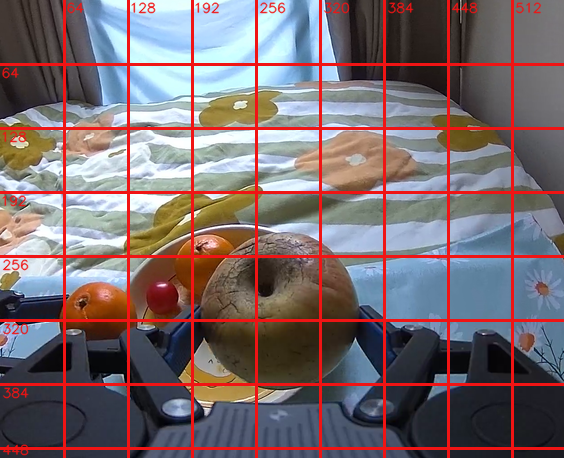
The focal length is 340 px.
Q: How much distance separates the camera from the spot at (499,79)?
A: around 90.3 cm
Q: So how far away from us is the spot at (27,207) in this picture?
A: around 82.0 cm
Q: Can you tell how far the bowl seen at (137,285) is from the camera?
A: around 30.2 cm
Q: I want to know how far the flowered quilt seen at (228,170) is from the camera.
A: around 81.6 cm
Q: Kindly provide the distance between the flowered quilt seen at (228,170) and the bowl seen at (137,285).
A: around 55.2 cm
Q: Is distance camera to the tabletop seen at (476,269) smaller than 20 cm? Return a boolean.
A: false
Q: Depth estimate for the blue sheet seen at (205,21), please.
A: around 124.7 cm
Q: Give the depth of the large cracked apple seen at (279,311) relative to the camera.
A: around 11.1 cm
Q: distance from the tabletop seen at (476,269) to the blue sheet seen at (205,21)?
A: around 144.0 cm
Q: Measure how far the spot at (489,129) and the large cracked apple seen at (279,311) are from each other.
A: around 102.8 cm
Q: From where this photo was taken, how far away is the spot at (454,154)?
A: around 77.1 cm
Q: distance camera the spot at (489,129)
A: around 85.0 cm
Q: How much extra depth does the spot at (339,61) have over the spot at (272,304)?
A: around 119.2 cm
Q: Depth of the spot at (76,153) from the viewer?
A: around 100.7 cm
